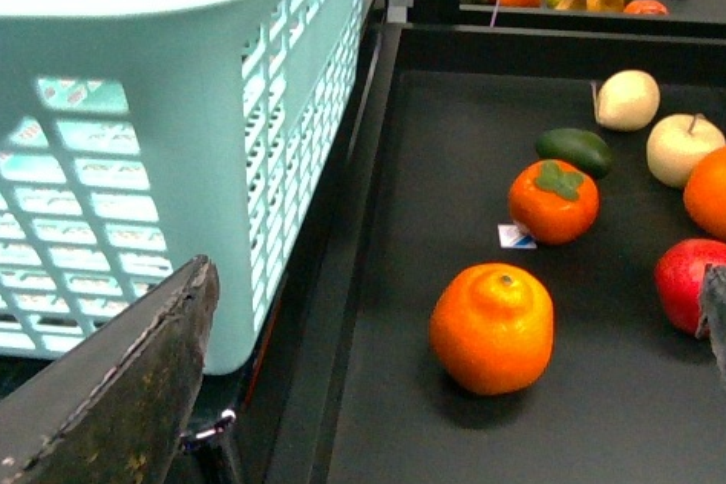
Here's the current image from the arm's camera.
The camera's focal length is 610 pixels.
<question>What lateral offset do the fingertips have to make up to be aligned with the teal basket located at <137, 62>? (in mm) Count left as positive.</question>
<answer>82</answer>
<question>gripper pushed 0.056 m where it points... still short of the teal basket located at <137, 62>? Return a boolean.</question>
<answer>true</answer>
